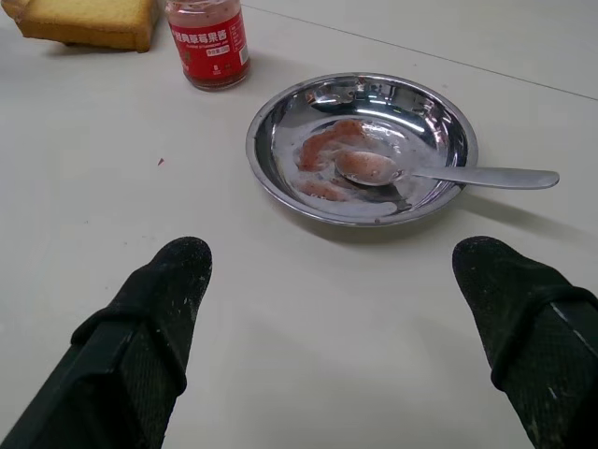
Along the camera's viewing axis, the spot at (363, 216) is 21.2 centimeters out.
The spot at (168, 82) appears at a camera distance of 31.5 centimeters.
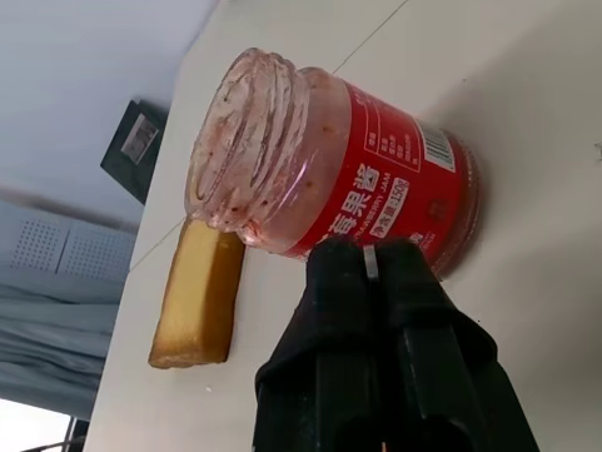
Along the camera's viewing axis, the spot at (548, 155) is 14.3 centimeters out.
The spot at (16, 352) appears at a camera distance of 124.7 centimeters.
